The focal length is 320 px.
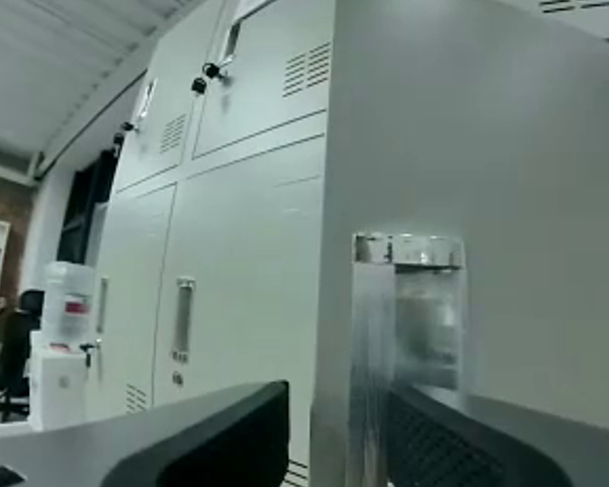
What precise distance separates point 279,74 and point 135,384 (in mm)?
500

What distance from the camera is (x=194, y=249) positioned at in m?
0.42

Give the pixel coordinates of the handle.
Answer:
[401,334]

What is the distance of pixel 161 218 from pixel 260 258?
0.24 metres

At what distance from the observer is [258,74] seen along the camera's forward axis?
420 millimetres

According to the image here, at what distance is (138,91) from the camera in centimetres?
219.3

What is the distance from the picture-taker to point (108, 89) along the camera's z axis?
2312 millimetres

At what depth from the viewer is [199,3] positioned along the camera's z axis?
62.58 inches

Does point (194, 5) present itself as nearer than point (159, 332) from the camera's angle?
No

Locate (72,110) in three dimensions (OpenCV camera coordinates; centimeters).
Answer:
(-233.8, -127.6, 270.7)

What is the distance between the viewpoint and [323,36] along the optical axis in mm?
358

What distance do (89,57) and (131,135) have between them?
2229 millimetres

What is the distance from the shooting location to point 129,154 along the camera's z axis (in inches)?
25.33

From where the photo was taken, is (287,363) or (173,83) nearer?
(287,363)

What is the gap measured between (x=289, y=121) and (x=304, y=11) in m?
0.19

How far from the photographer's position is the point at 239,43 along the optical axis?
47.8 centimetres

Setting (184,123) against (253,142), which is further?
(184,123)

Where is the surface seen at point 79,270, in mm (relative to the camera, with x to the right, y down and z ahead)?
(-1265, 162, 1626)
